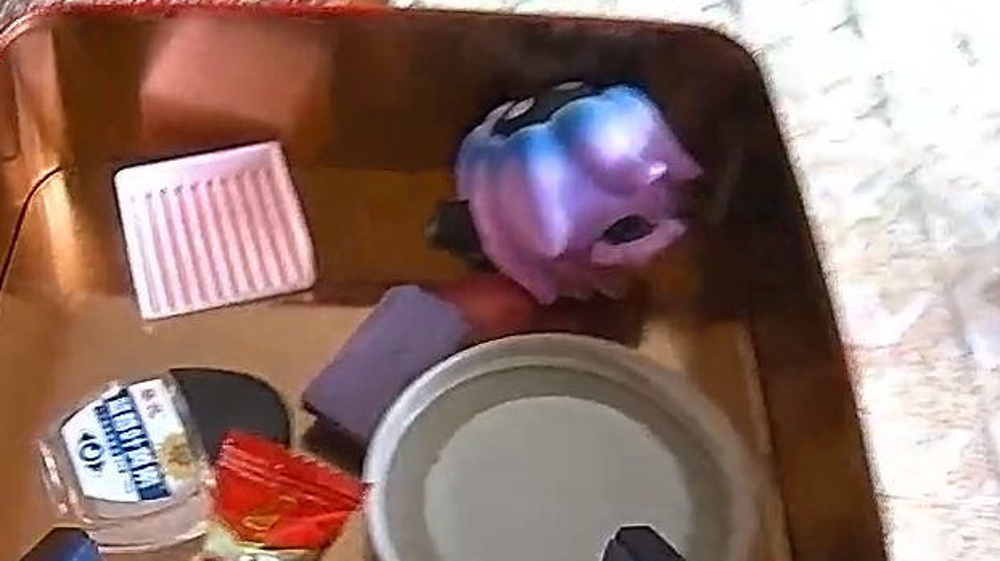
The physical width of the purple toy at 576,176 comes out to five centimetres.
